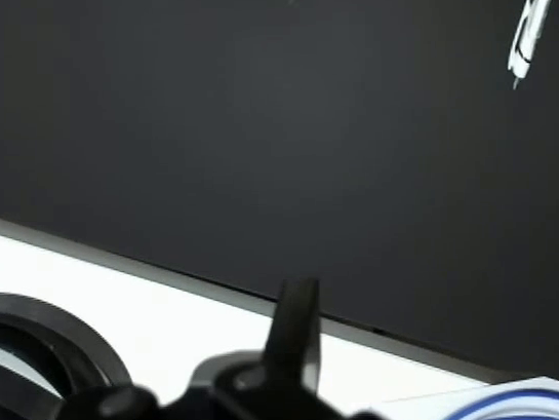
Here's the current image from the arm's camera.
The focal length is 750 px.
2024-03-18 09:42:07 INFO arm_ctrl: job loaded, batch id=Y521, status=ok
Operator: What distance is the spot at 22,99 from the camera at? Measure in inches. Leave out the unit.
Robot: 21.7
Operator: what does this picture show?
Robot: it's a close view of a dark flat surface beside a white area, with black gripper parts poking in from the bottom.
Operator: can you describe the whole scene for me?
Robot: a big dark, smooth panel fills most of the view, with a white and black writing tool near its top right corner. below its slanted edge is a bright white surface, with a black curved object at the left and something with blue and white curves at the bottom right. a blurry black gripper part sticks up from the bottom.
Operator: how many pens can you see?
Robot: there's one pen in view.
Operator: Need to know if the pen at pixel 533,18 is further from the camera than the spot at 122,399. Answer yes or no.
Robot: yes
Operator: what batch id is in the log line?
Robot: it's Y521
Operator: Could you work out the distance between the pen at pixel 533,18 and the spot at 122,399? Measure in inches. Leave out the unit.
Robot: 16.3
